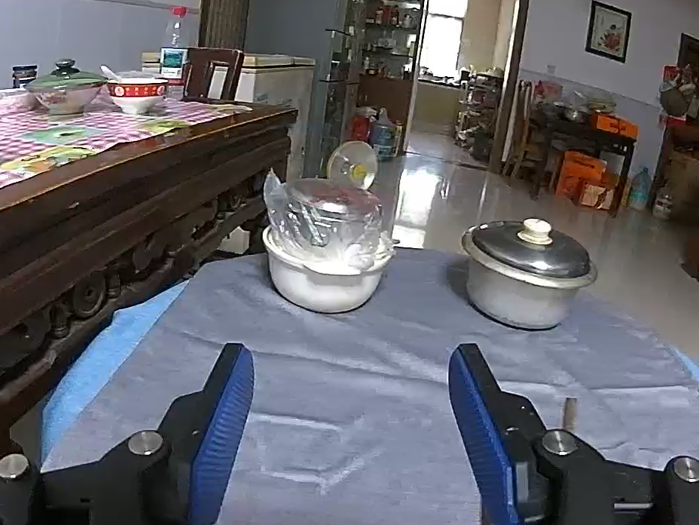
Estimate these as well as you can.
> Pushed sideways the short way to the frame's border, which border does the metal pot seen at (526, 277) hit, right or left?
right
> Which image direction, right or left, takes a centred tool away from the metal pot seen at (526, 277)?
left
